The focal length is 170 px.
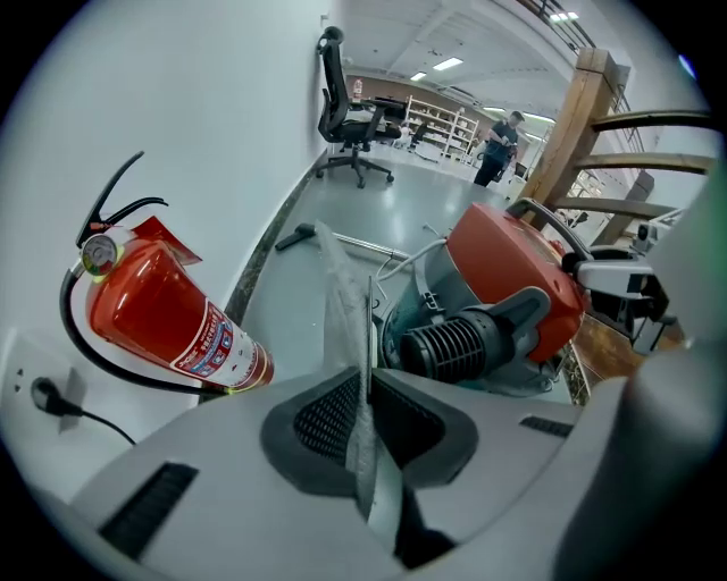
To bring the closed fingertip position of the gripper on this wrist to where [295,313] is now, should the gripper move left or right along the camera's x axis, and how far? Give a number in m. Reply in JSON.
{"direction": "left", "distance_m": 0.221}

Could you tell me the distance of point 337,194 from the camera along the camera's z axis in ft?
3.610

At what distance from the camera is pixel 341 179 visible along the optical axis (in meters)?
1.287

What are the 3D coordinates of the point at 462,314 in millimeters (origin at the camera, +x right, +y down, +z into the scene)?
(86, 23, 136)

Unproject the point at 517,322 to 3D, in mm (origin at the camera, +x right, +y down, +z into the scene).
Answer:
(127, 29, 113)

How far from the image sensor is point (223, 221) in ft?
1.169

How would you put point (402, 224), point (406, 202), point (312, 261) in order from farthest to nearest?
point (406, 202)
point (402, 224)
point (312, 261)

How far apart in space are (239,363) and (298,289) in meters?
0.342

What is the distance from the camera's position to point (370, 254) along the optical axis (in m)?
0.714

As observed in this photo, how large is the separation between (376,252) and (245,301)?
53.0 cm

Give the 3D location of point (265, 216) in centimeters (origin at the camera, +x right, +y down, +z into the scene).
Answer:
(-39.1, -28.7, 59.8)

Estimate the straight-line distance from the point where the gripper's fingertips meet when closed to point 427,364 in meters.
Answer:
0.035

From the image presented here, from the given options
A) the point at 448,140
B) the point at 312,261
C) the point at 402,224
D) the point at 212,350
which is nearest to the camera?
the point at 212,350

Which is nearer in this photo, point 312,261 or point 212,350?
point 212,350

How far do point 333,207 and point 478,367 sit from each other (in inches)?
42.00

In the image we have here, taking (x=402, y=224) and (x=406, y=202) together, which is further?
(x=406, y=202)

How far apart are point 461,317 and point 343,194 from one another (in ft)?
3.986

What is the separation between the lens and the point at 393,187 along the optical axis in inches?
52.42

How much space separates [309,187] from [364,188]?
0.412 m

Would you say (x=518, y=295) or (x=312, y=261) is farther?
(x=312, y=261)

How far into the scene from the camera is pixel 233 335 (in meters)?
0.241

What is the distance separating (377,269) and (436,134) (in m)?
5.870

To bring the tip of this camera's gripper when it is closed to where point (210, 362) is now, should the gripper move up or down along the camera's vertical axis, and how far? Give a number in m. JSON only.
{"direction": "down", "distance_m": 0.052}

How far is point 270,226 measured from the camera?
64.1 cm

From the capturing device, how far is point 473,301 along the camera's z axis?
0.163 meters

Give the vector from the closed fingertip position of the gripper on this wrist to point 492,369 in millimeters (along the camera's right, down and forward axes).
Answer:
(99, 15, 6)

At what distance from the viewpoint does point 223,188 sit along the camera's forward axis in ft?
1.071
